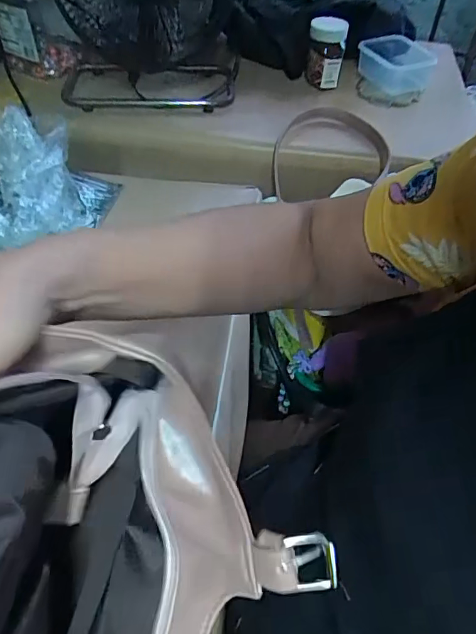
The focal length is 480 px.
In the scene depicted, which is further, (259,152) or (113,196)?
(259,152)

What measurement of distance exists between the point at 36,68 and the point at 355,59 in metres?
0.593

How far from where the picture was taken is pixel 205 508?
0.831ft

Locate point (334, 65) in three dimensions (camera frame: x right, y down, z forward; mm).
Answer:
(178, -463, 885)

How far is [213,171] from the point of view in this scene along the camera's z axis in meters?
0.836

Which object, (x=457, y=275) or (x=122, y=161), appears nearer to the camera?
(x=457, y=275)

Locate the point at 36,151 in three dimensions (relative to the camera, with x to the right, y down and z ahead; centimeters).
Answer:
(-21.8, -17.9, 51.8)

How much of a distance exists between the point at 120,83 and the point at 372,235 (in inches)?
31.05

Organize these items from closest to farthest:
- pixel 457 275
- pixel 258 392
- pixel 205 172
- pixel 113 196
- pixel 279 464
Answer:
pixel 457 275 → pixel 279 464 → pixel 113 196 → pixel 258 392 → pixel 205 172

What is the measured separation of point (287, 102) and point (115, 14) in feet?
1.042

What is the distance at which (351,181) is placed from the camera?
0.728m

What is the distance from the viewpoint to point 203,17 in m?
0.787

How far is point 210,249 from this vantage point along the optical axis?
0.315 meters

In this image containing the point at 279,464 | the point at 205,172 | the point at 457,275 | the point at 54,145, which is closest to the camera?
the point at 457,275

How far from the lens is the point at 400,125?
1043 millimetres

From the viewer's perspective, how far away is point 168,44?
2.709ft

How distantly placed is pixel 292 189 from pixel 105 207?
31.1cm

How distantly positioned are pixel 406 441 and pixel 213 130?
0.583 m

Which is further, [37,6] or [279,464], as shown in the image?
[37,6]

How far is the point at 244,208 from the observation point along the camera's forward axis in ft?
1.151

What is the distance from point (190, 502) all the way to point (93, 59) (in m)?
0.858

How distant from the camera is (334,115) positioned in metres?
0.811

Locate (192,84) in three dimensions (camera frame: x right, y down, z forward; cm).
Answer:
(-8.6, -43.8, 90.5)
